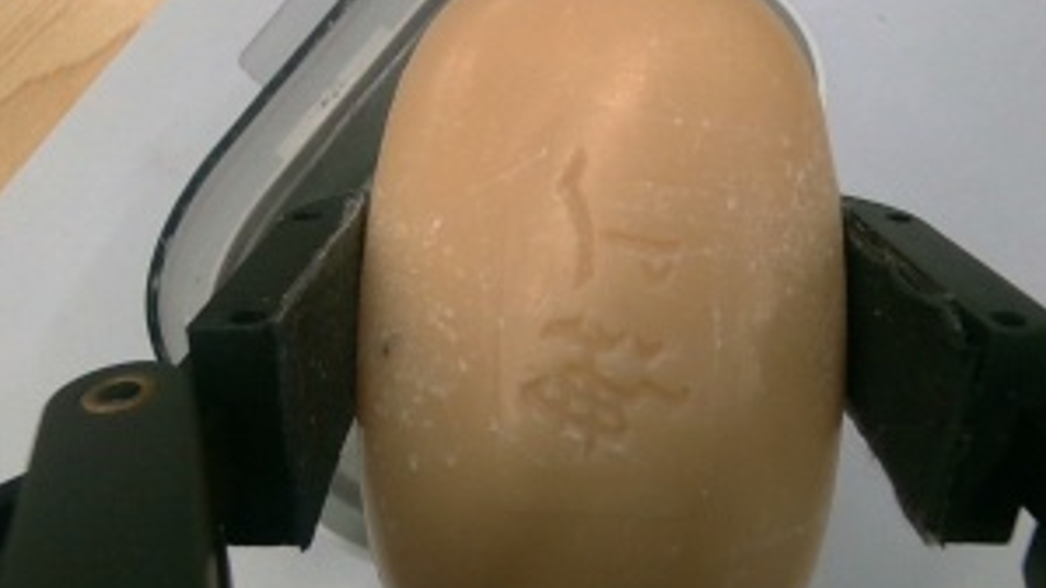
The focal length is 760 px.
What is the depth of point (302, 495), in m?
0.077
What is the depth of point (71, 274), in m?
0.191
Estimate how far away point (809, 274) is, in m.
0.084
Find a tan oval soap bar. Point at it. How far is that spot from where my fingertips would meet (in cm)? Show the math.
Where the fingertips would meet: pixel (579, 233), depth ≈ 10.8 cm
Tan oval soap bar: pixel (603, 278), depth ≈ 7.5 cm
Ahead = object depth - fingertip depth = 7.5 - 10.8 = -3.3 cm
Right of the fingertips ≈ 0.1 cm
Down from the fingertips ≈ 0.6 cm
Straight-line distance = √(ahead² + right² + down²) = √((-3.3)² + 0.1² + 0.6²) = 3.4 cm
